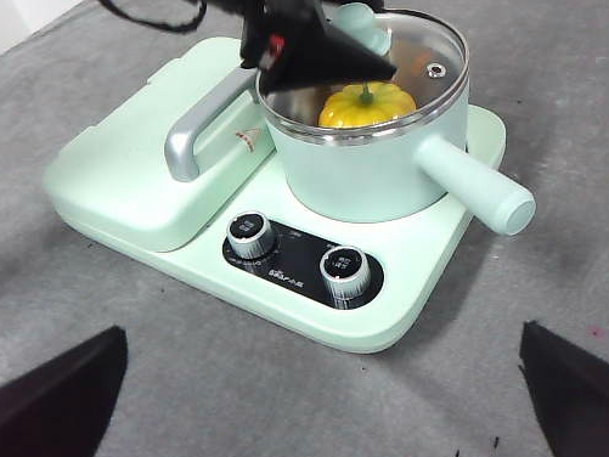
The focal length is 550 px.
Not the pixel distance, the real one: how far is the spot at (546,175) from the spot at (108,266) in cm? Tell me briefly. Roughly 41.1 centimeters in a straight line.
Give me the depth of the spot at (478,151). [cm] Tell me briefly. About 44.8 centimeters.
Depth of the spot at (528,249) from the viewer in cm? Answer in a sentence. The spot at (528,249) sits about 43.7 centimeters away.
